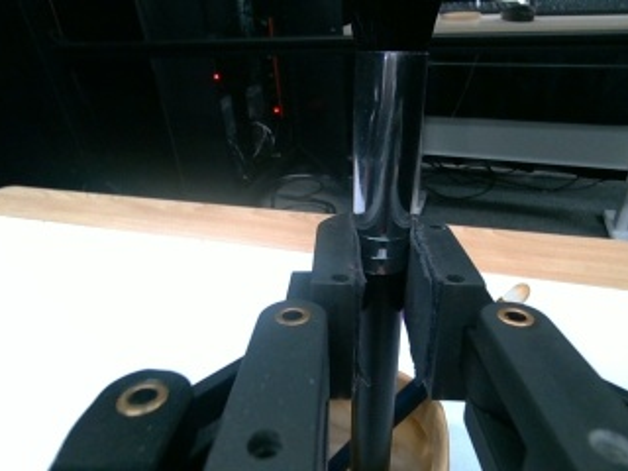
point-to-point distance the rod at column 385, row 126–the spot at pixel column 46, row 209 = 57.8 cm
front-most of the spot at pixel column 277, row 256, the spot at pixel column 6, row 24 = the spot at pixel column 277, row 256
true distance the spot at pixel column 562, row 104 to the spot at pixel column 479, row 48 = 73.0 cm
